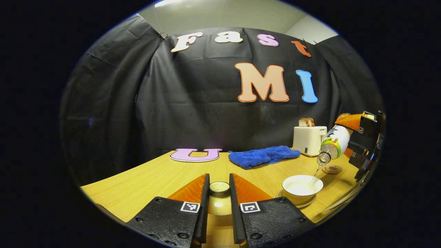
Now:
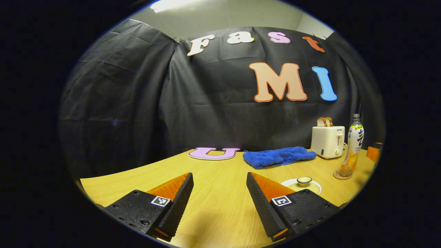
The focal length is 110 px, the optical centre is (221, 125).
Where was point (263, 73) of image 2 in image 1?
[248, 74]
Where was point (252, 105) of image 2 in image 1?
[235, 105]
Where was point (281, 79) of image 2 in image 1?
[266, 80]
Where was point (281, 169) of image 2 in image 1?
[271, 168]
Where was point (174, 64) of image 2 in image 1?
[156, 60]
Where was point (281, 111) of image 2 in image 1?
[263, 112]
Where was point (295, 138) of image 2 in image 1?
[276, 137]
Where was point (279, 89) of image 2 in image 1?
[262, 89]
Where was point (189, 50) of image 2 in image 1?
[174, 46]
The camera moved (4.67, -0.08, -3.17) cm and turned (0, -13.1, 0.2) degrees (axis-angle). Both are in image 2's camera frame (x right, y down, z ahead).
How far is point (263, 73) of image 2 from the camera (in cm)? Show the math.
In image 1: (248, 74)
Lens distortion: too large to triangulate
Estimated depth ≈ 74.4 cm
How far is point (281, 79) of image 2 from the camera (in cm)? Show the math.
In image 1: (266, 80)
Lens distortion: too large to triangulate
Estimated depth ≈ 71.2 cm
